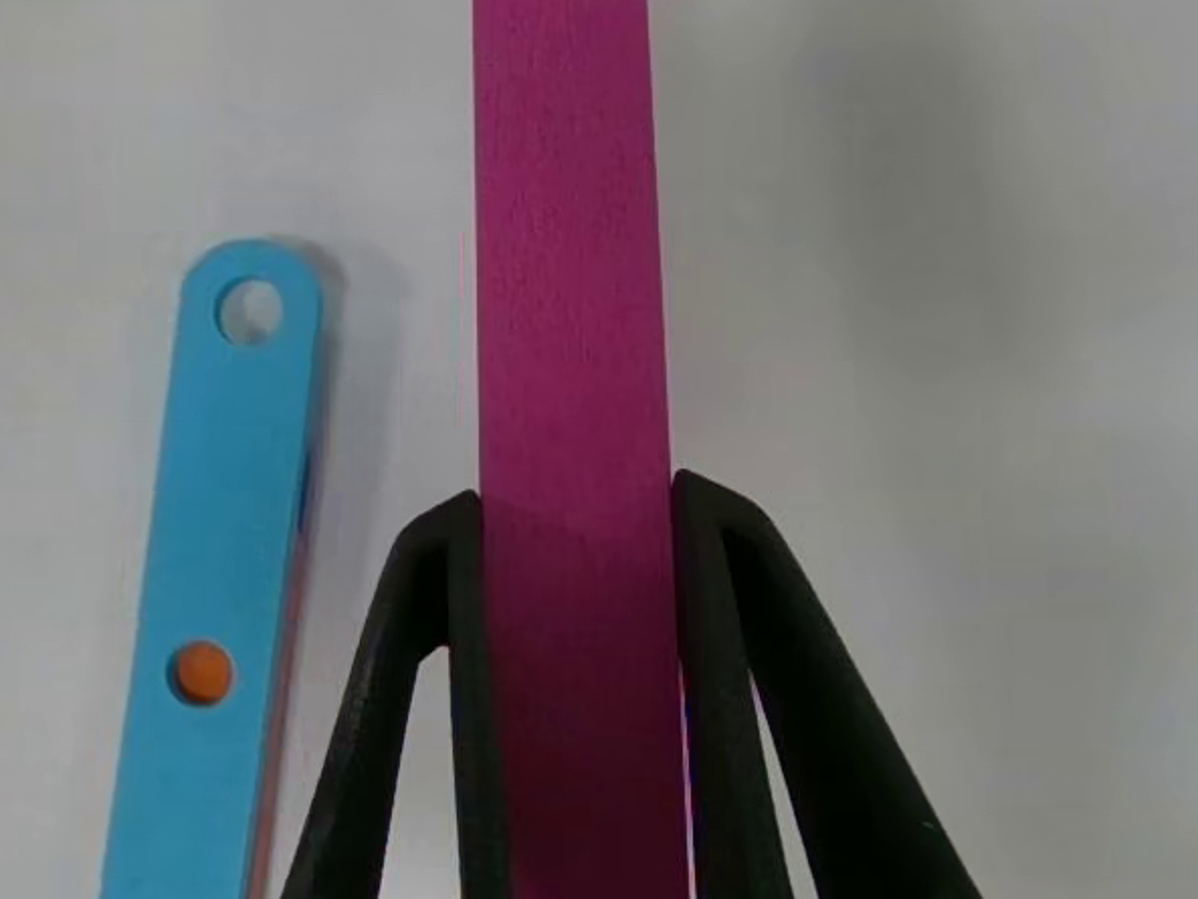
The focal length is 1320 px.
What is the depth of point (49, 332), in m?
0.197
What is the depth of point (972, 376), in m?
0.178
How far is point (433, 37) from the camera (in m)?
0.190
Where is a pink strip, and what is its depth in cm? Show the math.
Position in the image: (568, 251)
Edges: (483, 521), (669, 511)
Apparent span = √((669 - 483)² + (521 - 511)²) = 186 px
Real span ≈ 1.8 cm
Depth = focal length × real span / apparent span = 1320 × 1.8 / 186 = 12.8 cm
